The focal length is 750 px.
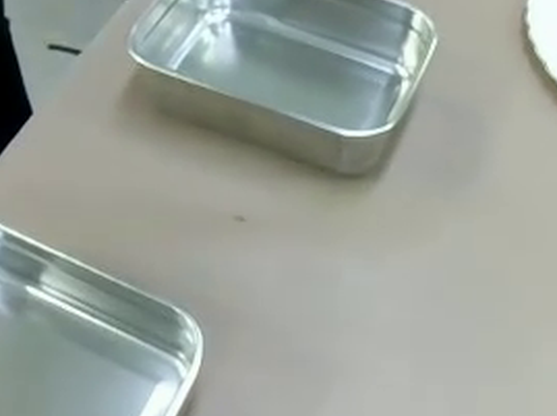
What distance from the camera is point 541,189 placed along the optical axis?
48.6 centimetres

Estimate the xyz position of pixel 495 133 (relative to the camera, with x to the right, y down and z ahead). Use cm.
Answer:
(15.2, -5.3, 51.1)

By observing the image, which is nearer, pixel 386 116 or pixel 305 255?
pixel 305 255

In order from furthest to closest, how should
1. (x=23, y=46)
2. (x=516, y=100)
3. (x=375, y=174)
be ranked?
(x=23, y=46) → (x=516, y=100) → (x=375, y=174)

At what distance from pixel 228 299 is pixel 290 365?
0.179ft

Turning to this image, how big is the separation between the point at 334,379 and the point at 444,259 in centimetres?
10.5

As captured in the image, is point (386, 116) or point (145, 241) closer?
point (145, 241)

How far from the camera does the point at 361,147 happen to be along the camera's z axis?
0.449 m

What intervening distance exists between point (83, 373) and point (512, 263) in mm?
267

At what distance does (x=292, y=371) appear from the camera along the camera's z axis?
0.412 metres

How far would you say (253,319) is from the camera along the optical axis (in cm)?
42.9

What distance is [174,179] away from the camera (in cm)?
48.1

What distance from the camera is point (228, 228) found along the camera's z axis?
462 mm

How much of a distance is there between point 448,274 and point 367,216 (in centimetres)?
6.2

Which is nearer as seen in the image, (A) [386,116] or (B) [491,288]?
(B) [491,288]

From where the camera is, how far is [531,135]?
51.1 cm

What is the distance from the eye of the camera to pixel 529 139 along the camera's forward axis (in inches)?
20.06

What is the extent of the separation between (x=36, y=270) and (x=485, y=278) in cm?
26.8

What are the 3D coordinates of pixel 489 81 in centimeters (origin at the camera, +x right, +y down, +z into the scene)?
(15.6, -9.5, 53.8)

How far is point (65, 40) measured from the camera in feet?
5.994

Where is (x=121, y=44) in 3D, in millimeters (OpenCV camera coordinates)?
(-117, -124, 546)

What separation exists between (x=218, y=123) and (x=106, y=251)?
0.112 metres

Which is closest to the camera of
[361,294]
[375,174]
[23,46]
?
[361,294]
